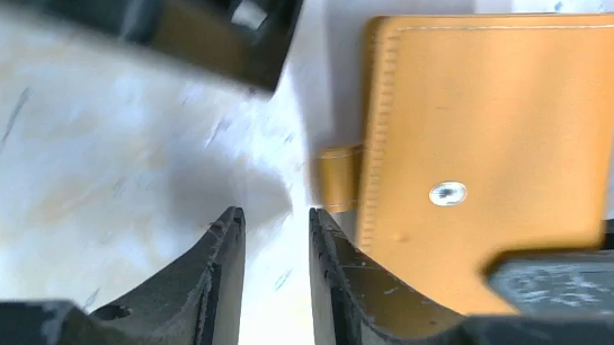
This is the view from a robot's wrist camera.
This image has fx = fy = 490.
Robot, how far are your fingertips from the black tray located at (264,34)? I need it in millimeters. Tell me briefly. I estimate 61 mm.
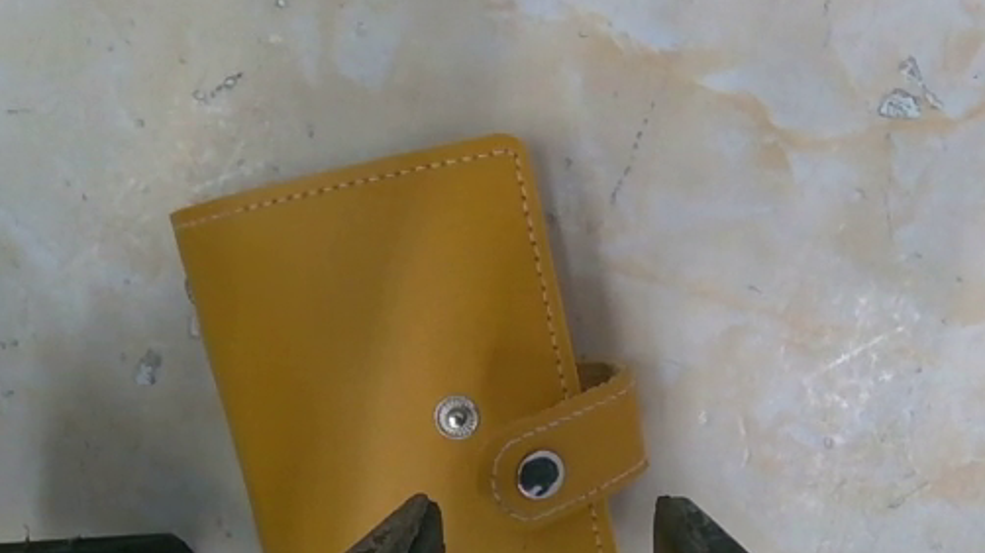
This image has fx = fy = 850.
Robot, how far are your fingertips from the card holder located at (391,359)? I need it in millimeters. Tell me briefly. I estimate 49 mm.
